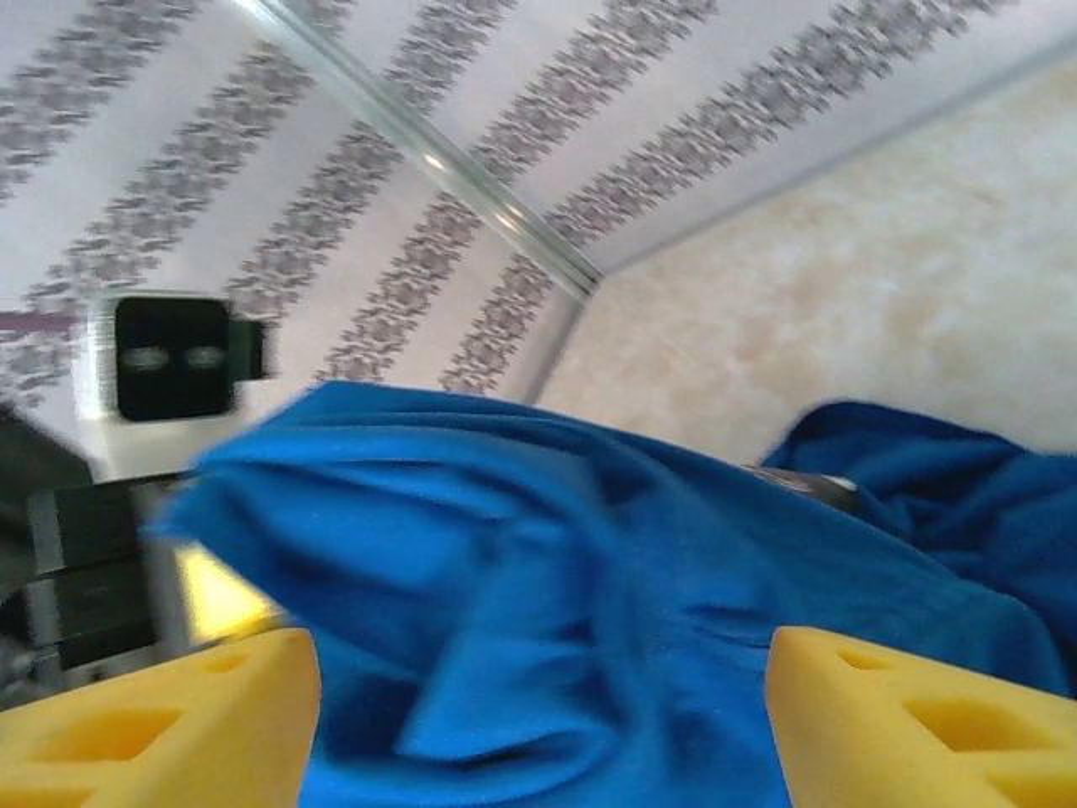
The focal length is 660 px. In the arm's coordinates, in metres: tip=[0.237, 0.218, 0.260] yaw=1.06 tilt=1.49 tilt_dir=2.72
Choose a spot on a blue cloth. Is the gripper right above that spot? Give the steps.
Blue cloth: pixel (431, 531)
Going straight down, the gripper lands: below the picture
Gap right in the picture: about -0.037 m
Gap up in the picture: about 0.055 m
Picture right, in the arm's axes = (cos(yaw), sin(yaw)) = (cos(1.06), sin(1.06)) = (0.489, 0.872)
Picture up, in the arm's axes = (-sin(yaw), cos(yaw)) = (-0.872, 0.489)
Move = gap right * picture right + gap up * picture up = -0.037 * (0.489, 0.872) + 0.055 * (-0.872, 0.489) = (-0.066, -0.005) m
Target = tip + move = (0.237, 0.218) + (-0.066, -0.005) = (0.171, 0.213) m
Length of the move = sqrt((-0.066)^2 + (-0.005)^2) = 0.066 m
Lined up (within 0.02 m)? 0.066 >= 0.02, so no
